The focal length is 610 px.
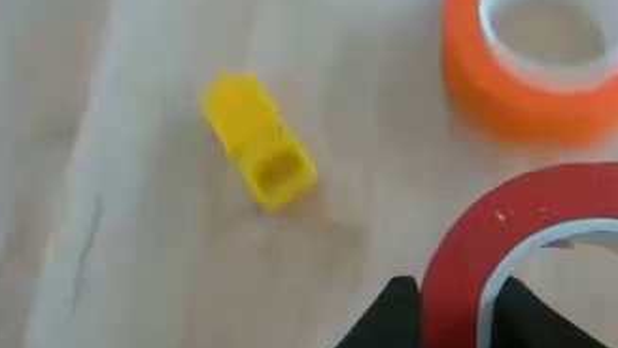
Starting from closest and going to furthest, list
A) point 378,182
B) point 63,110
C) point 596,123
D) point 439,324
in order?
point 439,324
point 596,123
point 378,182
point 63,110

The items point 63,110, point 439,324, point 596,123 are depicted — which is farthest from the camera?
point 63,110

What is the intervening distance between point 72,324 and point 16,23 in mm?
98

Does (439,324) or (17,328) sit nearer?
(439,324)

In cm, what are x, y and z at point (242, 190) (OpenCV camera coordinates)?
(-1.8, 0.5, 18.1)

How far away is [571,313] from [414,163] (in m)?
0.060

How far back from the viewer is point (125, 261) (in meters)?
0.180

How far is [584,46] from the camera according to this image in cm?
17.6

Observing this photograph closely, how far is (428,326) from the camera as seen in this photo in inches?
3.70

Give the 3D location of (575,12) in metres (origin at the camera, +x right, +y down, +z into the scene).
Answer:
(0.081, -0.049, 0.180)

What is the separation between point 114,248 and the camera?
18.2 cm

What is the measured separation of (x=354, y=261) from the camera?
0.553 ft

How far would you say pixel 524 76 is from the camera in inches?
6.02

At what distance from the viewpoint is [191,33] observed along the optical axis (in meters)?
0.200

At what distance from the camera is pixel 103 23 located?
207 millimetres

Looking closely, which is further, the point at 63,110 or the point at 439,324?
the point at 63,110

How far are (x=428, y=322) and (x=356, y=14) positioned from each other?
122mm

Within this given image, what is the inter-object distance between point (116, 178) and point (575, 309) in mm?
135

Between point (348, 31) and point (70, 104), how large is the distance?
0.284 ft

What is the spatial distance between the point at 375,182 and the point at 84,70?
0.097 meters

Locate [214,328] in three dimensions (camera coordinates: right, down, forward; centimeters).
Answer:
(-2.5, 4.2, 17.0)

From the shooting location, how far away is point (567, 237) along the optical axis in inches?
3.74

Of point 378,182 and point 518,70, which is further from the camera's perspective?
point 378,182
